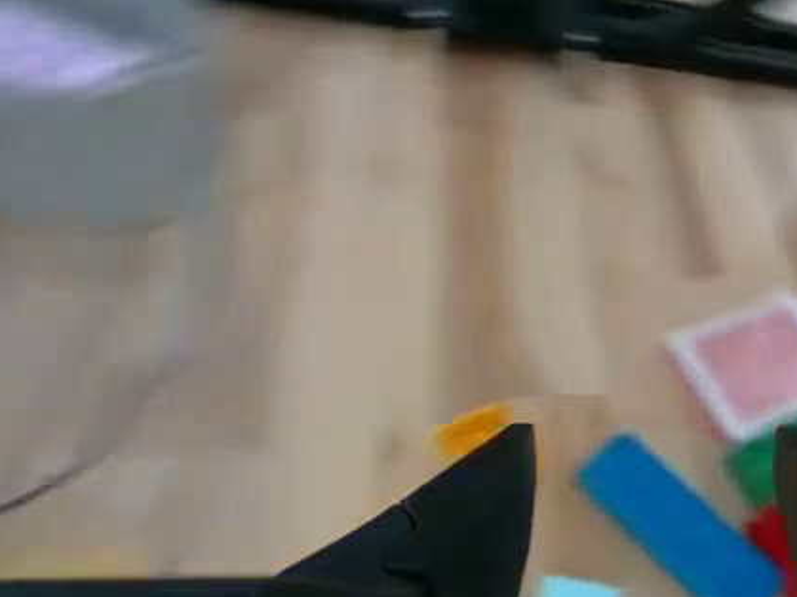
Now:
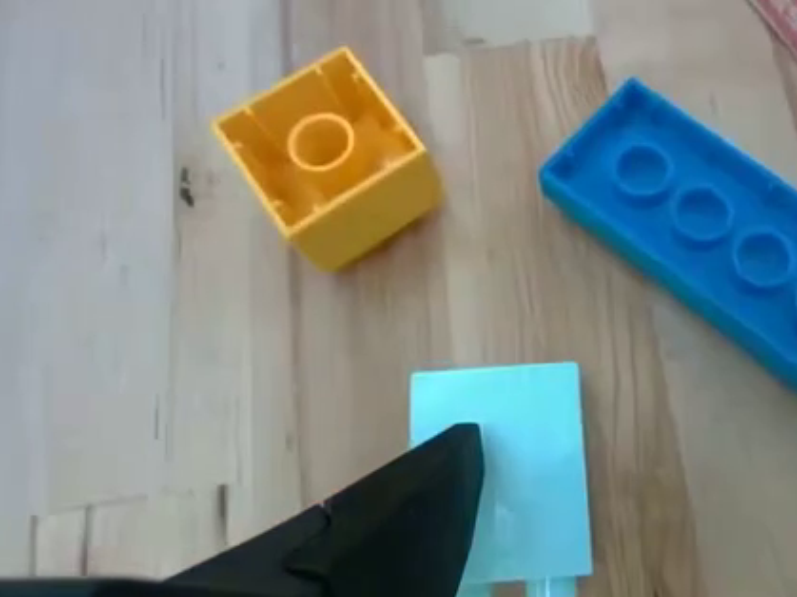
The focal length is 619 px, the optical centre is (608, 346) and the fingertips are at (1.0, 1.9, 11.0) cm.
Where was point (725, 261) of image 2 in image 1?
[667, 529]
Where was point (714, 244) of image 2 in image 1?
[661, 519]
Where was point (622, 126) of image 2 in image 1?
[620, 452]
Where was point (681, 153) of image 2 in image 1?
[648, 470]
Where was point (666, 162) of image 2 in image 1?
[640, 473]
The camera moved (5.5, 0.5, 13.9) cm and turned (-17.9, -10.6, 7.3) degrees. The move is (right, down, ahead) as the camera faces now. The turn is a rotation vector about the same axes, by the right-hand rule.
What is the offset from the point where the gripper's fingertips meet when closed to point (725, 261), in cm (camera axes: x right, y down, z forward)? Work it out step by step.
Same point in image 1: (667, 529)
Lens distortion: small
With the camera's turn undone = (667, 529) rotated by (17.9, 10.6, -7.3) degrees = (793, 317)
Shift in x = 793 - 725 = 68 px
Pixels from centre = 793 - 608 = 185 px
Depth = (focal length * move right - pixels from centre * move ahead) / shift = (619 * 5.5 - 185 * 13.9) / 68 = (3404.5 - 2571.5) / 68 = 833 / 68 = 12.2 cm
Right of the camera = (x - centre x) * depth / focal length = (725 - 608) * 12.2 / 619 = 2.3 cm
Down from the camera = (y - centre y) * depth / focal length = (261 - 346) * 12.2 / 619 = -1.7 cm
From the fingertips = (right, down, depth) - fingertips = (2.3, -1.7, 12.2) - (1.0, 1.9, 11.0) = (1.3, -3.6, 1.2) cm
Between the fingers? no
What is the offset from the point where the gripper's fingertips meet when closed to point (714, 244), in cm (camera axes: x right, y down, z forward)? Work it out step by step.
Same point in image 1: (661, 519)
Lens distortion: small
With the camera's turn undone = (661, 519) rotated by (17.9, 10.6, -7.3) degrees = (786, 308)
Shift in x = 786 - 714 = 72 px
Pixels from centre = 786 - 608 = 178 px
Depth = (focal length * move right - pixels from centre * move ahead) / shift = (619 * 5.5 - 178 * 13.9) / 72 = (3404.5 - 2474.2) / 72 = 930.3 / 72 = 12.9 cm
Right of the camera = (x - centre x) * depth / focal length = (714 - 608) * 12.9 / 619 = 2.2 cm
Down from the camera = (y - centre y) * depth / focal length = (244 - 346) * 12.9 / 619 = -2.1 cm
From the fingertips = (right, down, depth) - fingertips = (2.2, -2.1, 12.9) - (1.0, 1.9, 11.0) = (1.2, -4.0, 1.9) cm
Between the fingers? no
